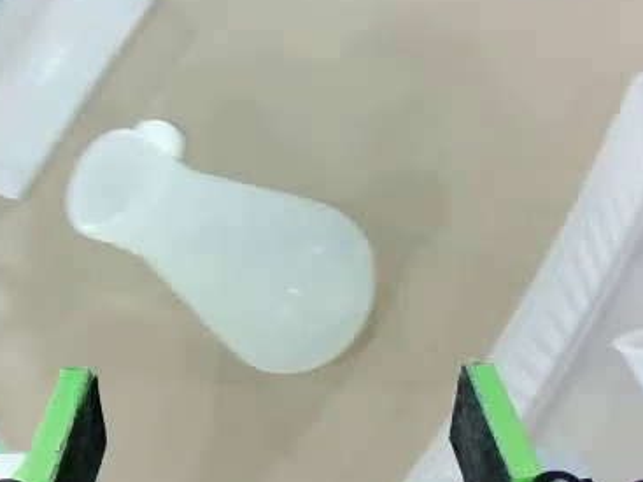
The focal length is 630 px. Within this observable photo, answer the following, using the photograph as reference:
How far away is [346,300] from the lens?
0.336m

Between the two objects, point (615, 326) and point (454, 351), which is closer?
point (615, 326)

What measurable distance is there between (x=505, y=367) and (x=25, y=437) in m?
0.385

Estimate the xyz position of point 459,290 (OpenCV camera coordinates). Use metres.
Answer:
(0.075, 0.027, 0.339)

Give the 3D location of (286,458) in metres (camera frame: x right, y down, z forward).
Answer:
(-0.018, 0.125, 0.350)

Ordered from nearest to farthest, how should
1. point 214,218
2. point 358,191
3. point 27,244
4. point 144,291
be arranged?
point 214,218 < point 358,191 < point 144,291 < point 27,244

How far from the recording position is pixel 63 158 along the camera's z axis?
0.548 meters

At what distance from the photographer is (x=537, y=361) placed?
272 millimetres

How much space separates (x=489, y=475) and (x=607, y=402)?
0.674ft

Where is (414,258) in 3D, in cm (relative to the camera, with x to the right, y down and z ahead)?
(5.3, 1.0, 35.7)

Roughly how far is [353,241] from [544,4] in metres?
0.196

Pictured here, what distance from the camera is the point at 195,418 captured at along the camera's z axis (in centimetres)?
38.8

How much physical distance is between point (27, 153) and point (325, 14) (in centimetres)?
30.6

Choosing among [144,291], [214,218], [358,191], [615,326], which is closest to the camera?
[214,218]

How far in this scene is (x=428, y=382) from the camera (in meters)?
0.329

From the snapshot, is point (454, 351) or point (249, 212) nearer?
point (249, 212)

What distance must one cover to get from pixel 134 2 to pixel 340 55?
0.792ft

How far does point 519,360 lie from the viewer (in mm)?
254

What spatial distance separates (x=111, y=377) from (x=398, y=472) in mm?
222

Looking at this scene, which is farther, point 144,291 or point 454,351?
point 144,291

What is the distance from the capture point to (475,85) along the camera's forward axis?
1.233 ft

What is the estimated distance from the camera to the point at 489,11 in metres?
0.387

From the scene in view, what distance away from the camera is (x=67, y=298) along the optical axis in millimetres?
481
